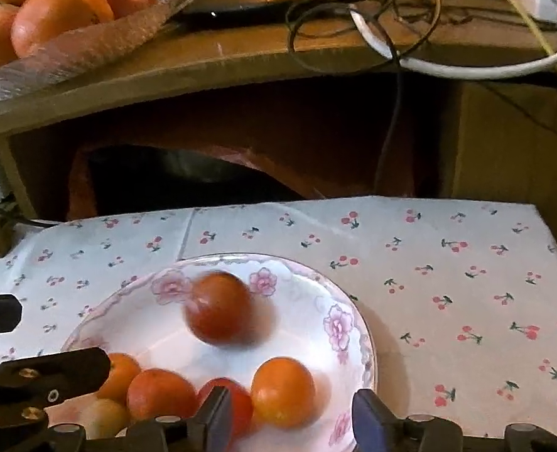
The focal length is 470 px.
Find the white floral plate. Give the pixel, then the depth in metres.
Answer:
(353, 340), 0.228 metres

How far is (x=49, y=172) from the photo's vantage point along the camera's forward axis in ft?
1.461

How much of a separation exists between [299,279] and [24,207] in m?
0.325

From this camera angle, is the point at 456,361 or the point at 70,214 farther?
the point at 70,214

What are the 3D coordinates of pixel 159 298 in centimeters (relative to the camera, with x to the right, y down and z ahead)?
(-7.7, 4.5, 29.0)

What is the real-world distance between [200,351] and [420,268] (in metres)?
0.153

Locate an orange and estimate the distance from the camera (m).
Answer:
(284, 392), 0.208 m

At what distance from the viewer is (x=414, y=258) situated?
0.309 m

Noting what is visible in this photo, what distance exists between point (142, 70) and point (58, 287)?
186 millimetres

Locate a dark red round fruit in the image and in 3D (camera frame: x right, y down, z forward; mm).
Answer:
[220,306], at (-32, 44, 252)

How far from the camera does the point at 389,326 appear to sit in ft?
0.878

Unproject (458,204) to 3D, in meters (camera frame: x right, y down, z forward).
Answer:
(0.142, -0.020, 0.349)

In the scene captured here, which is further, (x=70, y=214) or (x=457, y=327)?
(x=70, y=214)

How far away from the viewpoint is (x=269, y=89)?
0.455 meters

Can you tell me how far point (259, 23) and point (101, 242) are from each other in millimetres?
241

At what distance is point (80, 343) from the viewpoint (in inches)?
10.20

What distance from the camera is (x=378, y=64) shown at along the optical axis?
0.290 m

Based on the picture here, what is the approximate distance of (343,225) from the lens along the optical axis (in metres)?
0.346

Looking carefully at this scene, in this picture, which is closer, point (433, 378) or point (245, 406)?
point (245, 406)

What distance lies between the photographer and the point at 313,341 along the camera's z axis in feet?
0.829
